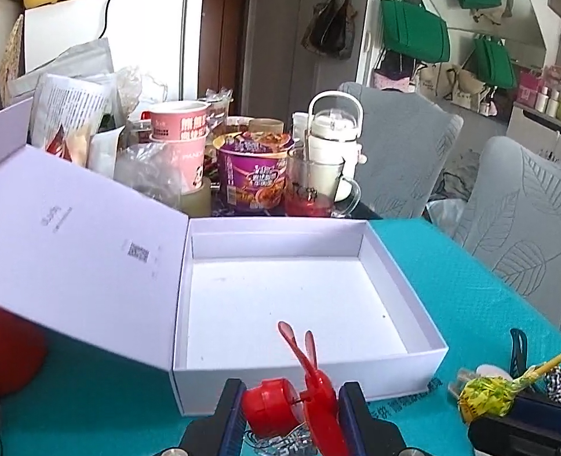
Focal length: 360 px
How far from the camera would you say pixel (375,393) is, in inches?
10.7 inches from the camera.
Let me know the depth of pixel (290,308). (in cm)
Roughly 37.2 centimetres from the viewpoint.
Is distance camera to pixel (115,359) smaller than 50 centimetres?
yep
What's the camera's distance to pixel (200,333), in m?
It's 0.328 metres away.
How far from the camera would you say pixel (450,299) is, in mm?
Depth: 410 millimetres.
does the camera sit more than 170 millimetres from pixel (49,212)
yep
